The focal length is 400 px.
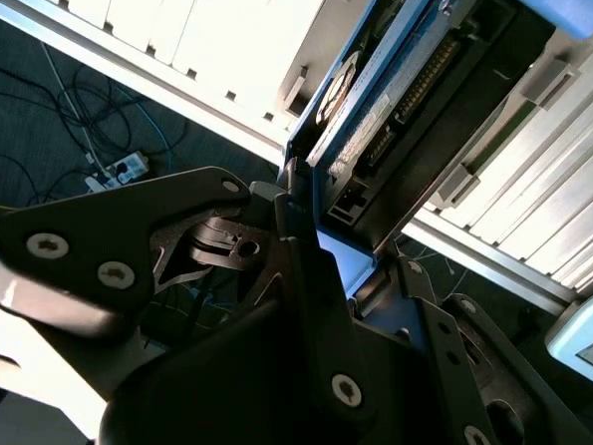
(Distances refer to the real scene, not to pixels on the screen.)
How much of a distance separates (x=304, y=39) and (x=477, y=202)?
0.771 feet

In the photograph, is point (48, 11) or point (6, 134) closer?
point (48, 11)

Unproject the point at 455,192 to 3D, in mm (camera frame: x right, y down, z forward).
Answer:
(149, -28, 370)

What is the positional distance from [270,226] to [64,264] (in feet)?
0.191

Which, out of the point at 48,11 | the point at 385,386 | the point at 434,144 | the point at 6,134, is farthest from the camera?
the point at 6,134

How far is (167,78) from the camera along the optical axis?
14.21 inches

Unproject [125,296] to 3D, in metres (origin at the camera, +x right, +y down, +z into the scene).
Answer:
(-0.029, 0.013, 0.067)

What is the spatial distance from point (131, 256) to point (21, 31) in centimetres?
137.5

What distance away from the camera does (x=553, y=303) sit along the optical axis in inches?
18.44

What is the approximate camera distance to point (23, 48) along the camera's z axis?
3.670 ft

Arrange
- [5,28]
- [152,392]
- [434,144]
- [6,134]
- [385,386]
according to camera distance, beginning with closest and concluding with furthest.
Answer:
[152,392] → [385,386] → [434,144] → [5,28] → [6,134]

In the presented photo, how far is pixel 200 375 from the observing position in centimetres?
6.3

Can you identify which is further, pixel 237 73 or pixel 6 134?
pixel 6 134

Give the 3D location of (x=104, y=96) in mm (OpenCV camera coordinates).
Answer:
(-581, -381, 1182)

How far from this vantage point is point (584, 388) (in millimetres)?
1601

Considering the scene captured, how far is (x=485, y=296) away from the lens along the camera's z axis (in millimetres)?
1506

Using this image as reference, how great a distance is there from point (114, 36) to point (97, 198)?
329 mm

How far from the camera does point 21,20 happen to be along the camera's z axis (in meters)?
0.341

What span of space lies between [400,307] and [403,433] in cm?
4.3

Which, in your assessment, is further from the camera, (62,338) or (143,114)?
(143,114)

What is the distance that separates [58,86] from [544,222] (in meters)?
1.299

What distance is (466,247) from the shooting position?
0.444m

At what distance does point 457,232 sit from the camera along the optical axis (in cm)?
42.8
